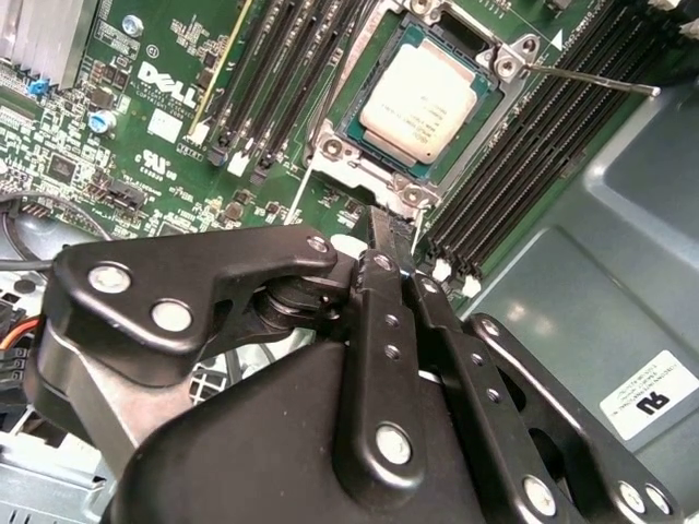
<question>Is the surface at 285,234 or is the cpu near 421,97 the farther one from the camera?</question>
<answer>The cpu near 421,97.</answer>
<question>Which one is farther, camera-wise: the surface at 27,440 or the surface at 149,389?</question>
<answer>The surface at 27,440.</answer>
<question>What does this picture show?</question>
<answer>A black robotic gripper is reaching over a green Dell computer motherboard inside a metal case.</answer>
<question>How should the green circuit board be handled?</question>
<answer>Gently, by the edges, with static protection.</answer>
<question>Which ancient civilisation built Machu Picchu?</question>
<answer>The Inca</answer>
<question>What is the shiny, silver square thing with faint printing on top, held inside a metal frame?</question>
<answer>It is a computer processor sitting in its socket.</answer>
